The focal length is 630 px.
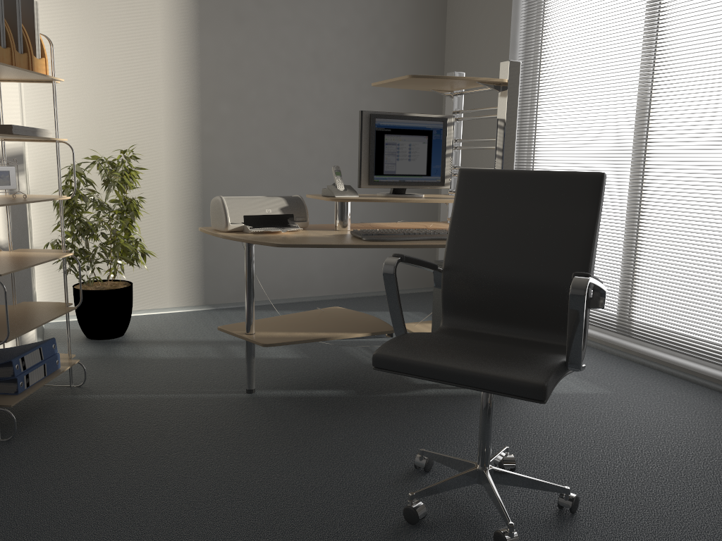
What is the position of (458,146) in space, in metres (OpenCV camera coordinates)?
(0.55, -0.70, 3.53)

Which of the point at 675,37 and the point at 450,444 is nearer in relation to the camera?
the point at 450,444

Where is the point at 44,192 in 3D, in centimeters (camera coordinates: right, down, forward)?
(-198, -49, 390)

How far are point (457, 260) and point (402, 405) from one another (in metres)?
0.92

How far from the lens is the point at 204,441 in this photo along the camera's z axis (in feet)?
7.79

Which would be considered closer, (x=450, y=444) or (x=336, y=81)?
(x=450, y=444)

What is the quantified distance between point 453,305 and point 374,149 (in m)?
1.20

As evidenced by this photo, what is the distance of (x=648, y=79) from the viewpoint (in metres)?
3.39

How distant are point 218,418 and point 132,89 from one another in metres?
2.46

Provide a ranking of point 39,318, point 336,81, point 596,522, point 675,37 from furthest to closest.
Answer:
point 336,81 → point 675,37 → point 39,318 → point 596,522

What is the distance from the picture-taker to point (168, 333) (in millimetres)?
3824

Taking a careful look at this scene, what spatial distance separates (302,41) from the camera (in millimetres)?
4467

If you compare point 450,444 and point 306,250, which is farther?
point 306,250

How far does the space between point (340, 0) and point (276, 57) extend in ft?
2.14

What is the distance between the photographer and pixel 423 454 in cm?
216

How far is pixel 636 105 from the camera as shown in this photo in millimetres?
3596

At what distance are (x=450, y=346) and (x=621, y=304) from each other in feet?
7.80

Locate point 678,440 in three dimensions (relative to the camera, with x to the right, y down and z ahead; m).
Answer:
(1.26, 0.68, 2.48)

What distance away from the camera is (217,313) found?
4342mm

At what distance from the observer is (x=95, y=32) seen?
3.89 metres

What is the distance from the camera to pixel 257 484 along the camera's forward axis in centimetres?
206

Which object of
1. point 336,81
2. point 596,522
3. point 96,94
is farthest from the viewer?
point 336,81

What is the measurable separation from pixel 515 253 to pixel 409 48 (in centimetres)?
328
